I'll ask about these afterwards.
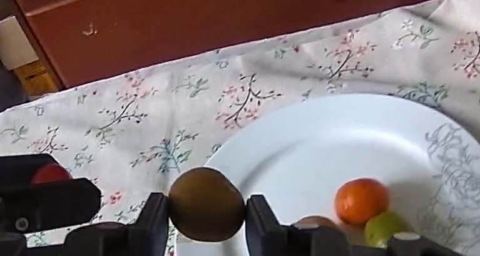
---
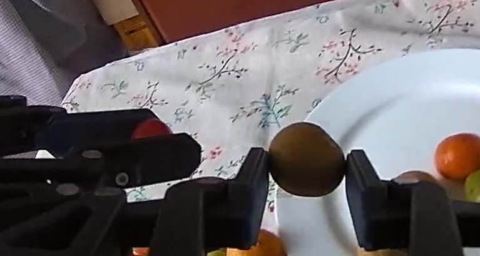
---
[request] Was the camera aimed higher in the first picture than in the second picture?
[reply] Yes.
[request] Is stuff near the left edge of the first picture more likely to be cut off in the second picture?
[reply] No.
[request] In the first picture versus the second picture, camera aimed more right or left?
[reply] Right.
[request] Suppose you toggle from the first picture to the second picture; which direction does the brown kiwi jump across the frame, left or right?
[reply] Right.
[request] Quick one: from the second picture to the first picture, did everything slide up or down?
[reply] Down.
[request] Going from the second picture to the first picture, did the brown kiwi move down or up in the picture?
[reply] Down.
